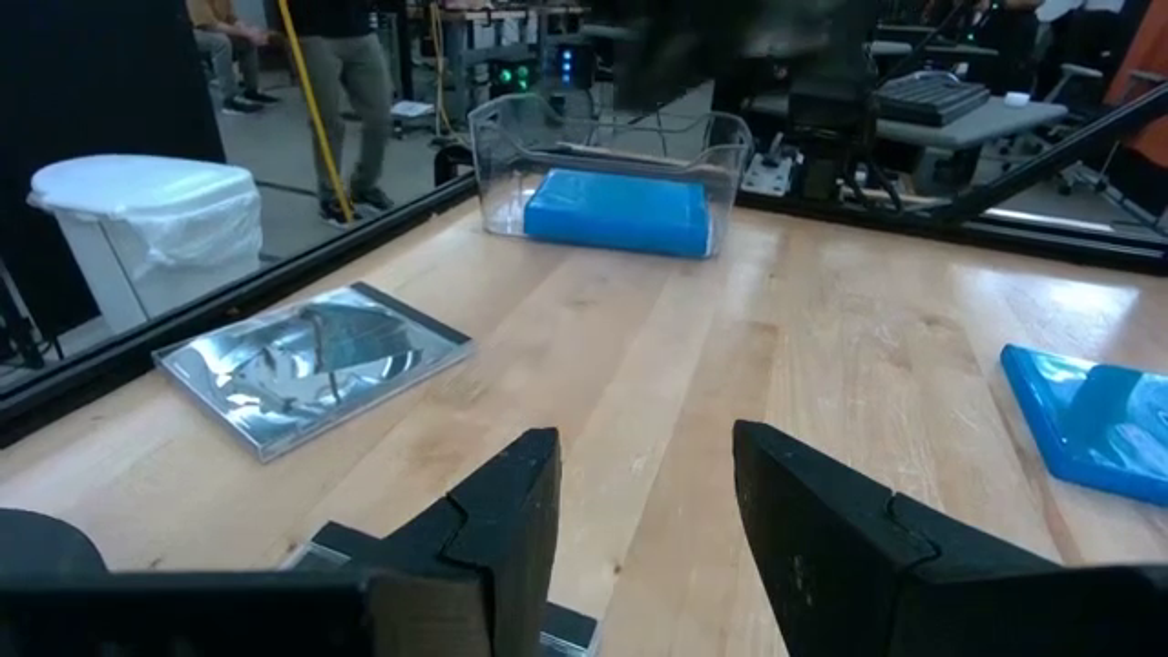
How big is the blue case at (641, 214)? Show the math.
Actual size ~ 16.8 cm
Edges: (529, 202), (710, 222)
Apparent size = sqrt((710 - 529)**2 + (222 - 202)**2) = 182 px
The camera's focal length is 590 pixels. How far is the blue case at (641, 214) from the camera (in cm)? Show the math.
Distance from the camera = focal length * actual size / apparent size = 590 * 16.8 / 182 = 54.5 cm
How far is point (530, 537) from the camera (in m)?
0.08
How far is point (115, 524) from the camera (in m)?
0.24
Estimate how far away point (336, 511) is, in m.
0.26
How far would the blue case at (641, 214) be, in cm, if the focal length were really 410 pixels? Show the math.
Distance from the camera = focal length * actual size / apparent size = 410 * 16.8 / 182 = 37.8 cm
